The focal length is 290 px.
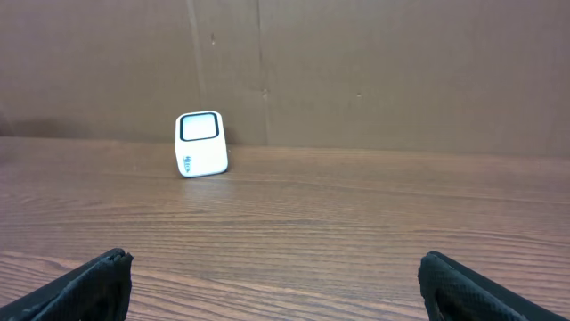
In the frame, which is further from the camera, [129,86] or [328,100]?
[129,86]

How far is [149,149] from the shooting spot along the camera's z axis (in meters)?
0.668

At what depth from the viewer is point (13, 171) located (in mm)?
588

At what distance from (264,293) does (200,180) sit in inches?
10.93

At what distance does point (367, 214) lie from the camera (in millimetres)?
413

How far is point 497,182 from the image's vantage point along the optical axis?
1.555 feet

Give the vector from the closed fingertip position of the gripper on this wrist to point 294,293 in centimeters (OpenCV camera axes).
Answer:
(1.3, 10.5, 20.4)

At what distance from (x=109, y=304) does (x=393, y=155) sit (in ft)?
1.874

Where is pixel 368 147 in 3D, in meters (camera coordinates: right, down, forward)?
(0.182, -0.024, 0.611)

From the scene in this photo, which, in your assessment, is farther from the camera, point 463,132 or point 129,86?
point 129,86

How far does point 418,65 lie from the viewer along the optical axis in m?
0.526

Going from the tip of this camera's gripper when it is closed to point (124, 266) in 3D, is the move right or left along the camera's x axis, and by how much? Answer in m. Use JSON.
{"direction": "left", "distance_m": 0.050}

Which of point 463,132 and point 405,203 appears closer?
point 405,203

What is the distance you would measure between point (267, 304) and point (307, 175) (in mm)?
270

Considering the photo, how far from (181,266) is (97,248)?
125 mm

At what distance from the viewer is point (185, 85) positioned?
2.097ft

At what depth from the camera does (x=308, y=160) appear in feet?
1.910

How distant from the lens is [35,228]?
16.28 inches

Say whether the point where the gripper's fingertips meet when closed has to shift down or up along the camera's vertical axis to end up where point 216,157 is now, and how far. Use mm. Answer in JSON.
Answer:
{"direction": "up", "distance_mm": 38}

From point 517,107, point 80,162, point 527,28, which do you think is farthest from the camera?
point 80,162

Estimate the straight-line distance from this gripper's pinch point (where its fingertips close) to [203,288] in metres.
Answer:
0.254

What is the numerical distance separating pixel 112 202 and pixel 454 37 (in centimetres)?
64.1

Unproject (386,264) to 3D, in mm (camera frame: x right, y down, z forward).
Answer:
(118, 120, 329)

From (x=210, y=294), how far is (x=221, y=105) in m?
0.433

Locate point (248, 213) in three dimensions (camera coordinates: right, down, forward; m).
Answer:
(-0.051, 0.080, 0.428)

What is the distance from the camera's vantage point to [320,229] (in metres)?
0.388

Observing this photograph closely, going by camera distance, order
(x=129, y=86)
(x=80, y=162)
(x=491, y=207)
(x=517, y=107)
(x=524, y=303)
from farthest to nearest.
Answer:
(x=129, y=86) → (x=80, y=162) → (x=517, y=107) → (x=491, y=207) → (x=524, y=303)
